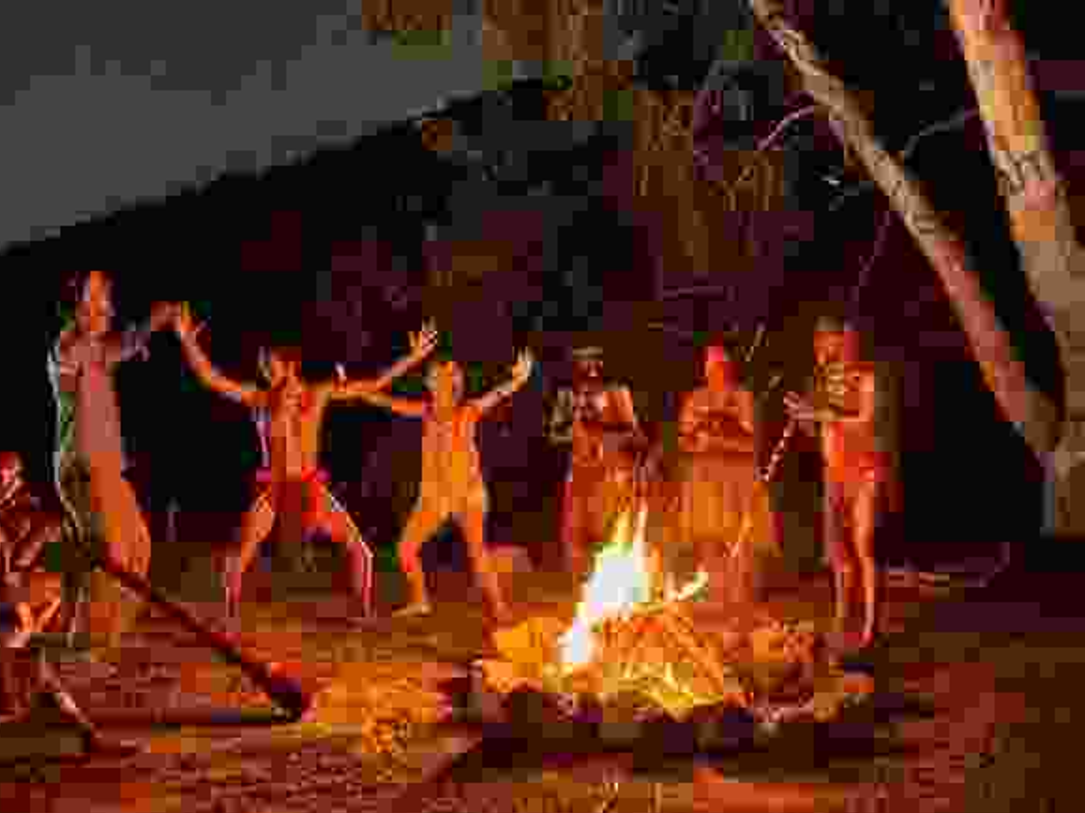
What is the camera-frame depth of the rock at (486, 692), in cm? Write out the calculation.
Edges: (481, 660), (481, 722)
True size parallel to the image plane ≈ 30.9 cm
Apparent size = 722 - 660 = 62 px
Focal length ≈ 1450 px
Depth = focal length * true size / apparent size = 1450 * 30.9 / 62 = 722.7 cm
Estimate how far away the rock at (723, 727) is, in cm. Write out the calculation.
Edges: (691, 734), (756, 734)
True size parallel to the image plane ≈ 30.6 cm
Apparent size = 756 - 691 = 65 px
Depth = focal length * true size / apparent size = 1450 * 30.6 / 65 = 682.6 cm
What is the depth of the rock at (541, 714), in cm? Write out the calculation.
Edges: (507, 717), (577, 717)
True size parallel to the image plane ≈ 33.8 cm
Apparent size = 577 - 507 = 70 px
Depth = focal length * true size / apparent size = 1450 * 33.8 / 70 = 700.1 cm
